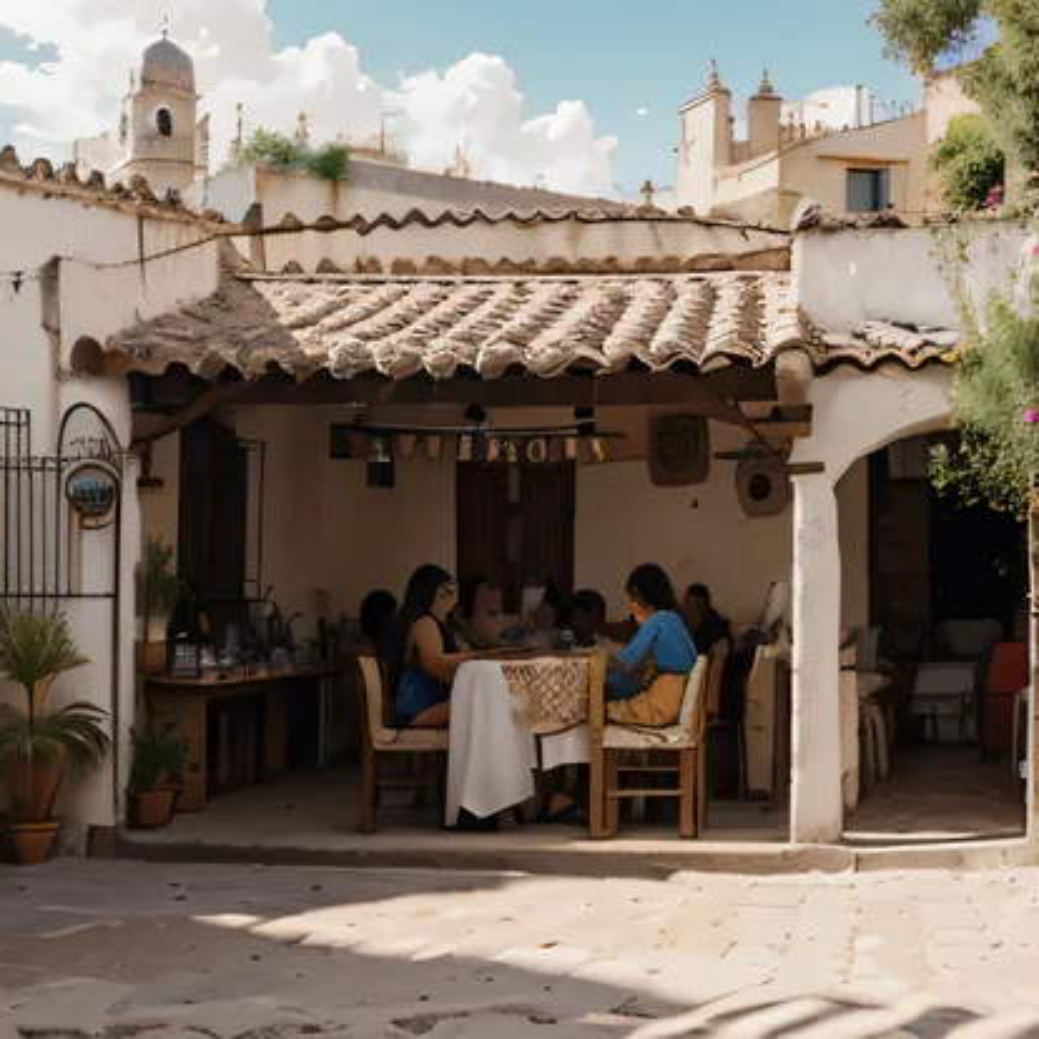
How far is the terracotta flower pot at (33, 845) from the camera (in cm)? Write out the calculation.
Endpoints: (5, 834), (59, 834)
Physical size ≈ 29.4 cm
Size in the image = 59 − 5 = 54 px
Focal length ≈ 1800 px
Distance = focal length × physical size ÷ size in the image = 1800 × 29.4 ÷ 54 = 980.0 cm
